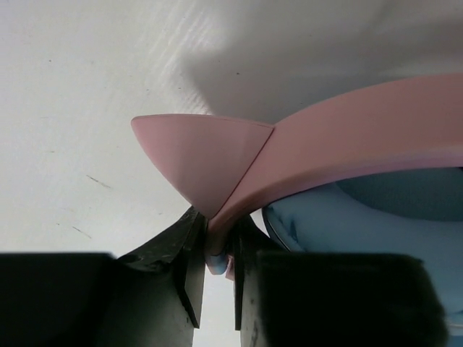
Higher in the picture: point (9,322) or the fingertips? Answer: The fingertips.
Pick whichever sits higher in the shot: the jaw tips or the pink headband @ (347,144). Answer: The pink headband @ (347,144).
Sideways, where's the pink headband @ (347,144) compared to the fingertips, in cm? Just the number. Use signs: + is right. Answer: 3.7
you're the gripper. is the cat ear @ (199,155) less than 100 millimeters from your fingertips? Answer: Yes.
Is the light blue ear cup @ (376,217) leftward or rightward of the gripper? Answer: right
